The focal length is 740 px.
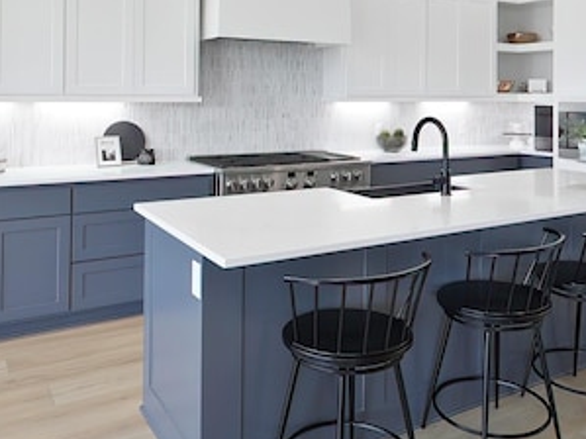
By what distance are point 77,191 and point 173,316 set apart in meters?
2.02

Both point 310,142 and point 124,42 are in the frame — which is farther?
point 310,142

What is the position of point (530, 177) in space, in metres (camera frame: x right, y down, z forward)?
(1.41, -0.25, 4.35)

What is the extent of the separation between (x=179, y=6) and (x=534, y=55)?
363 centimetres

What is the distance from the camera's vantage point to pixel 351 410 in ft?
9.23

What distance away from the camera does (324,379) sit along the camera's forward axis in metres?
2.81

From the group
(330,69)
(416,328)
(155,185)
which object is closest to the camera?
(416,328)

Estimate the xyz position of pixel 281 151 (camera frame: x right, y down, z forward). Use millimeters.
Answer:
(-88, -541, 6048)

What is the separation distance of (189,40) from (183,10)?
193mm

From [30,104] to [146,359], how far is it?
2.48 meters

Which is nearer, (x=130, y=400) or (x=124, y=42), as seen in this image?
(x=130, y=400)

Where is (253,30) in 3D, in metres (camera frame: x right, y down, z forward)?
(-0.26, -1.30, 5.22)

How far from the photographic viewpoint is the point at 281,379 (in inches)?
107

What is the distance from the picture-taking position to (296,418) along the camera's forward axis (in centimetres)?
278

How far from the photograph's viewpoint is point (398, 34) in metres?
6.20

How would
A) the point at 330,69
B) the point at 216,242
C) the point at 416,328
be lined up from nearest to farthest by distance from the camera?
1. the point at 216,242
2. the point at 416,328
3. the point at 330,69

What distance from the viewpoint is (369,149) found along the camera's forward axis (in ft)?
21.6

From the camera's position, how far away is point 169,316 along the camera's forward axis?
291cm

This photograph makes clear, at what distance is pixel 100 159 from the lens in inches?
201

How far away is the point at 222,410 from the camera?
102 inches

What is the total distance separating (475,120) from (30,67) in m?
4.20

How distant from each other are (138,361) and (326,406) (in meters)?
1.54

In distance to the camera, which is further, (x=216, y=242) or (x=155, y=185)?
(x=155, y=185)
